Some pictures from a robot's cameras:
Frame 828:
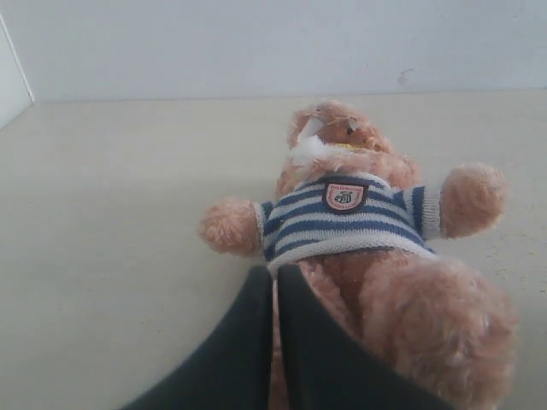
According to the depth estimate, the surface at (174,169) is 20 inches from the camera.
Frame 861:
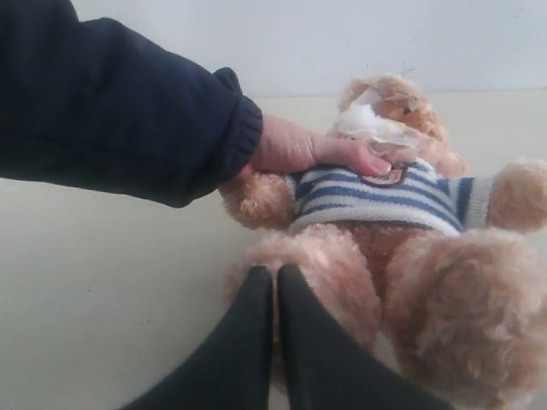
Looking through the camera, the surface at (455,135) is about 21 inches away.
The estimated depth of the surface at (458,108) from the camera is 24 inches.
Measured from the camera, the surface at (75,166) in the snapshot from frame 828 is 20 inches away.
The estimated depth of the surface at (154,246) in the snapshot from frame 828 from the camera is 15 inches.
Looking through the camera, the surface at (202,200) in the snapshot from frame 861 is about 18 inches away.
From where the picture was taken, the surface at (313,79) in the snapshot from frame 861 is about 26 inches away.
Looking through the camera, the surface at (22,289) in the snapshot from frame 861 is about 14 inches away.
